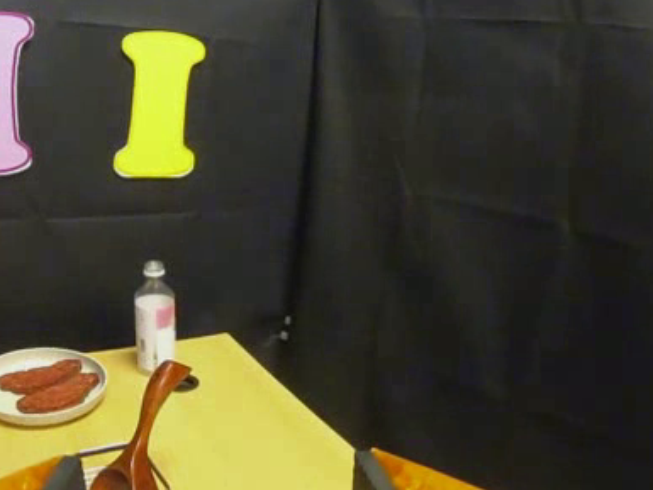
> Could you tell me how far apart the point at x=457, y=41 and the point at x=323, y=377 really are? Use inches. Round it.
32 inches
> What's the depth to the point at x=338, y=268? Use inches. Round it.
44 inches
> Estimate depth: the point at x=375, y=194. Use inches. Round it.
41 inches
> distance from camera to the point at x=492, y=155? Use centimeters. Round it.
87 centimeters
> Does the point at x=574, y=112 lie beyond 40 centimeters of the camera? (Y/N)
Y
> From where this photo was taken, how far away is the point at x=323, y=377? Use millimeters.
1171 millimeters
